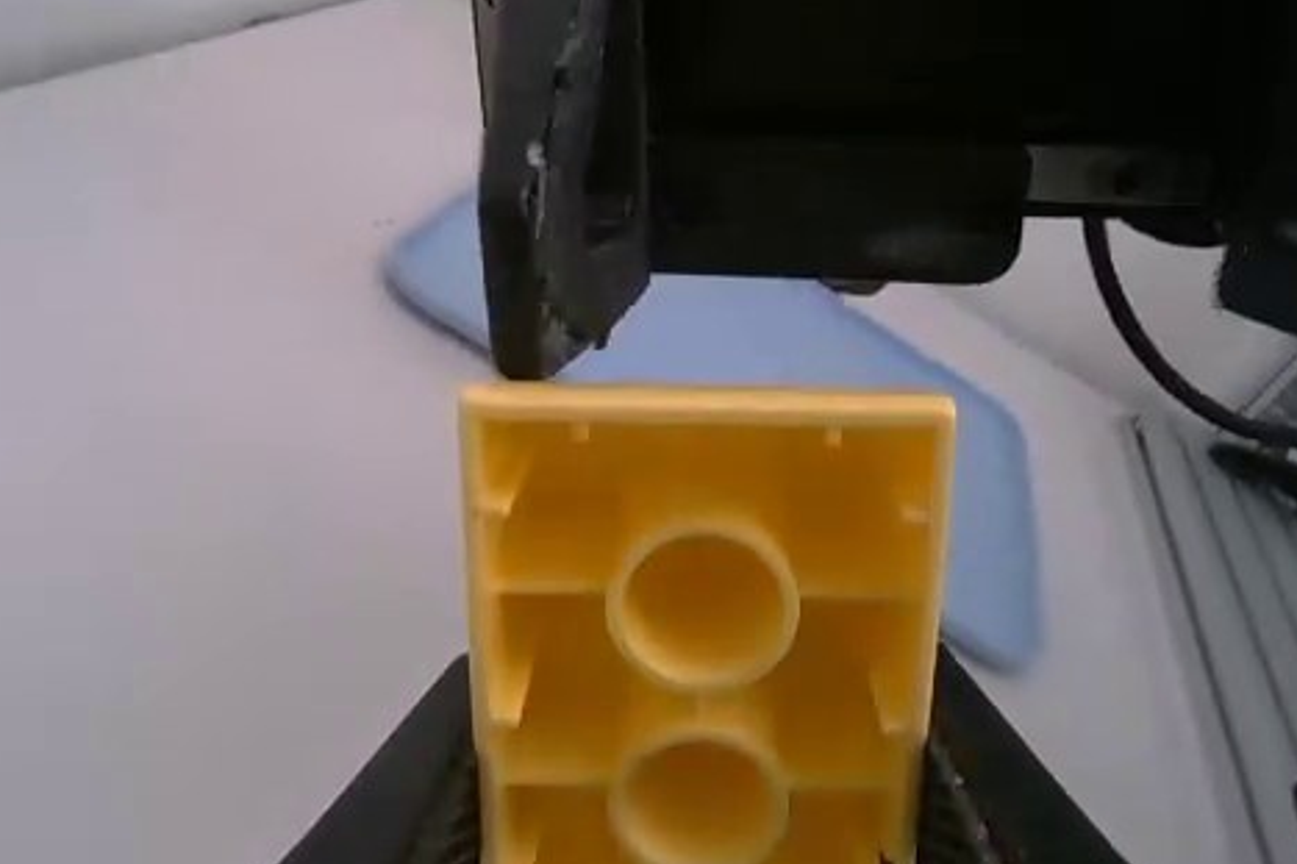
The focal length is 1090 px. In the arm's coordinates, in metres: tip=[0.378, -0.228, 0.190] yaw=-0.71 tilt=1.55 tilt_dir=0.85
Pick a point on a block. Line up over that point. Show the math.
Block: pixel (709, 682)
Spot straight below the gripper: below the image
Offset right in the image ≈ -0.007 m
Offset up in the image ≈ -0.014 m (measured in the arm's xy plane; from this camera angle, the point appears above the landing spot)
Image right, in the arm's axes = (cos(yaw), sin(yaw)) = (cos(-0.71), sin(-0.71)) = (0.758, -0.652)
Image up, in the arm's axes = (-sin(yaw), cos(yaw)) = (0.652, 0.758)
Move = offset right × image right + offset up × image up = -0.007 × (0.758, -0.652) + (-0.014) × (0.652, 0.758) = (-0.014, -0.006) m
Goal = tip + move = (0.378, -0.228) + (-0.014, -0.006) = (0.364, -0.234) m
Distance to move = √((-0.014)² + (-0.006)²) = 0.015 m
Lined up before the move (within 0.02 m)? 0.015 < 0.02, so yes
